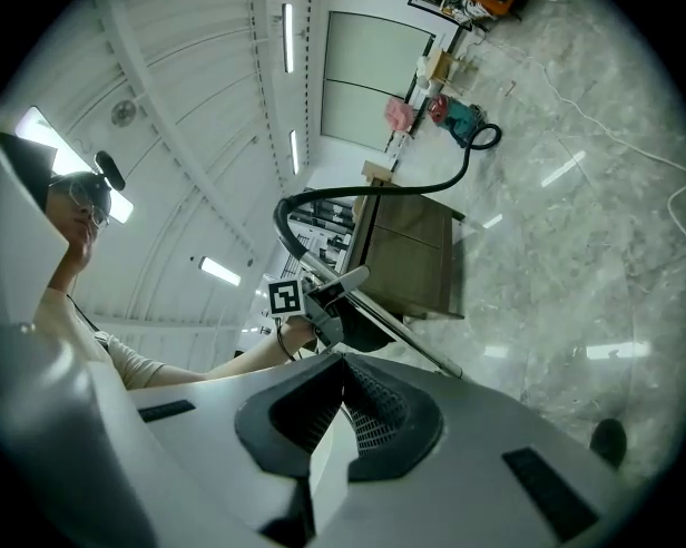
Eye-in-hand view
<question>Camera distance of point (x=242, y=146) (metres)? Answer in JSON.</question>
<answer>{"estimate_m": 2.093}</answer>
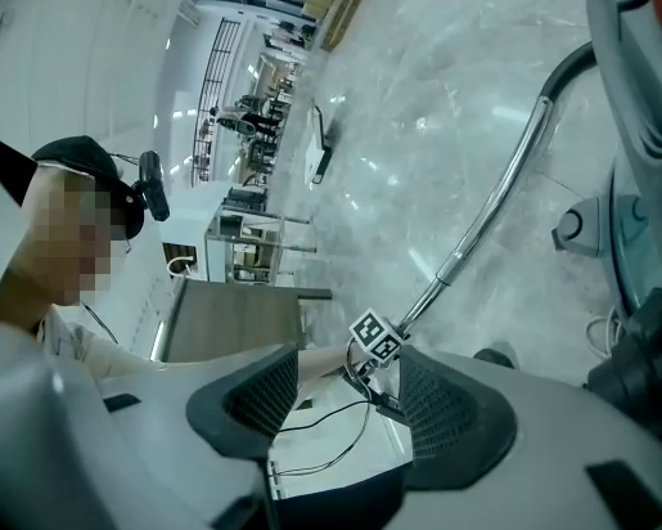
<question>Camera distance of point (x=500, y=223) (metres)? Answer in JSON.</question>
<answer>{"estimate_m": 0.322}</answer>
